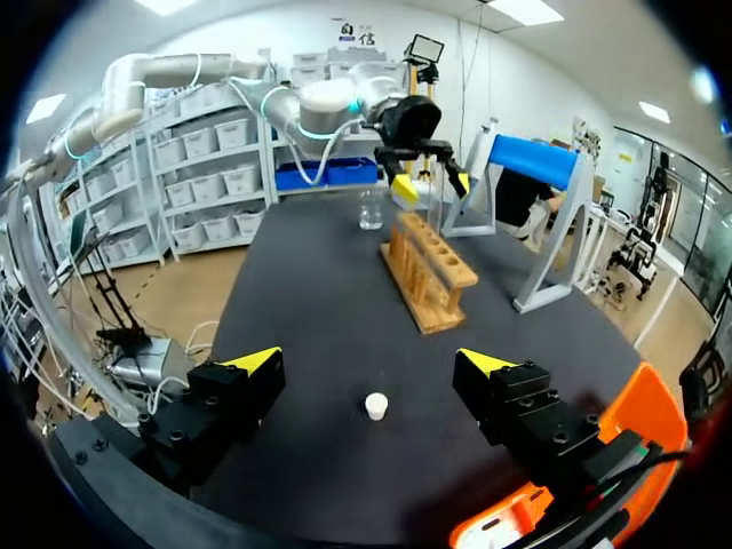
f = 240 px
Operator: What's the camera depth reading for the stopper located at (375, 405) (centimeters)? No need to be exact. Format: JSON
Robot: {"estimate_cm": 21}
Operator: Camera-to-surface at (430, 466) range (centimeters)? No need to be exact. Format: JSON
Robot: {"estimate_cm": 17}
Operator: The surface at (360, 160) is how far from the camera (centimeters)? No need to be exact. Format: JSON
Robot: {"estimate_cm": 223}
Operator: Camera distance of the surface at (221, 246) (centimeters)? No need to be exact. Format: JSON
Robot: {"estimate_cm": 198}
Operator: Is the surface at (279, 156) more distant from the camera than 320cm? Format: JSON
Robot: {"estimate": false}
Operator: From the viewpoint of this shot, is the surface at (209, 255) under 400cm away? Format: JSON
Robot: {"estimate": true}
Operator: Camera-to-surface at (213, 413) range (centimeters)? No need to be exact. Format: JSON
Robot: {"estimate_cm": 5}
